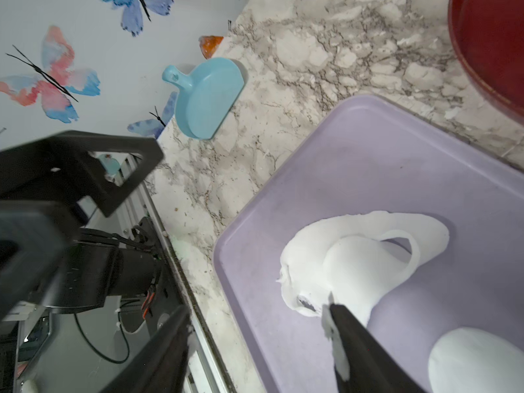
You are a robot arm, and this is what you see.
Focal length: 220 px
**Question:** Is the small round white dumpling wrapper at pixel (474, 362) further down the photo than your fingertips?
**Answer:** Yes.

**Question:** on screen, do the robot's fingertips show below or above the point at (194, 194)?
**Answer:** In the camera image, the robot's fingertips are below the point at (194, 194).

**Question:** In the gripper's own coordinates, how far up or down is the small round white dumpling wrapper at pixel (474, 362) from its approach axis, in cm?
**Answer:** The gripper should go 7.8 cm down.

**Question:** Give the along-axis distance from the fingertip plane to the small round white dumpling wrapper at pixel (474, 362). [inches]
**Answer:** About 1.1 in, forward only.

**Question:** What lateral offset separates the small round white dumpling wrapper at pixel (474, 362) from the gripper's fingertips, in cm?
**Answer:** From here, 15.3 cm right.

